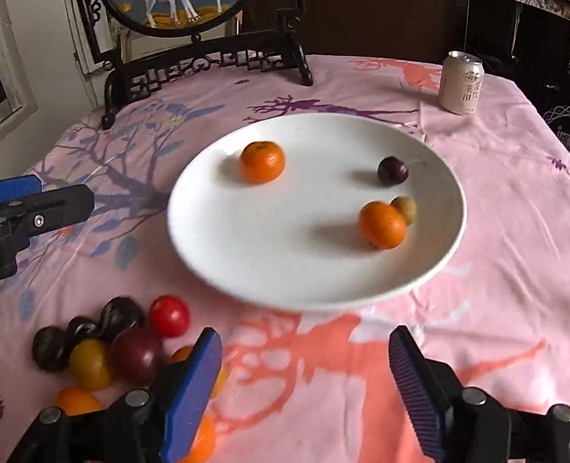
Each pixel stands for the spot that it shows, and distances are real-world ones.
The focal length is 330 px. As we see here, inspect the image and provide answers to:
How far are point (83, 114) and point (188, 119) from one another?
122.5cm

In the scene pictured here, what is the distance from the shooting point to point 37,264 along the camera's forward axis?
0.952 ft

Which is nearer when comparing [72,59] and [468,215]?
[468,215]

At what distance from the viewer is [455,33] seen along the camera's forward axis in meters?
0.875

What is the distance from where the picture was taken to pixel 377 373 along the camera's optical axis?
188 millimetres

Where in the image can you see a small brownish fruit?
(405, 208)

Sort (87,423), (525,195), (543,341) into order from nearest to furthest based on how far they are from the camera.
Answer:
1. (87,423)
2. (543,341)
3. (525,195)

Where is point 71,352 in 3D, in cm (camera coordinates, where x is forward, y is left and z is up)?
(20.4, 17.0, -9.1)

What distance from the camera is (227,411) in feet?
0.595

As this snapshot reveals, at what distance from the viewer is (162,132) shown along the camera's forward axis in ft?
1.485

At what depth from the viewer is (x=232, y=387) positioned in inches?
7.60

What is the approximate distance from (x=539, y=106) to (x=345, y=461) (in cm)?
127.1

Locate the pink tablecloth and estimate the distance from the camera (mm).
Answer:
[525, 275], 215 mm

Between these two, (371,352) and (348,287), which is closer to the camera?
(371,352)

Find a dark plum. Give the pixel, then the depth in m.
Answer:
[392,169], 0.287 m

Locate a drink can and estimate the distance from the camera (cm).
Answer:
(461,82), 38.7 cm

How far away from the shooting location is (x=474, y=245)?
0.246 m

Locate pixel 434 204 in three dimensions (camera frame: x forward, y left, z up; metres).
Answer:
(0.265, -0.130, 0.025)

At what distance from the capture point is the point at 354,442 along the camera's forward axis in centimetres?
15.9

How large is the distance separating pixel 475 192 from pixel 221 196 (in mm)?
256

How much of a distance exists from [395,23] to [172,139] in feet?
3.154

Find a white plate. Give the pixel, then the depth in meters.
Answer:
[226, 269], 0.247 meters
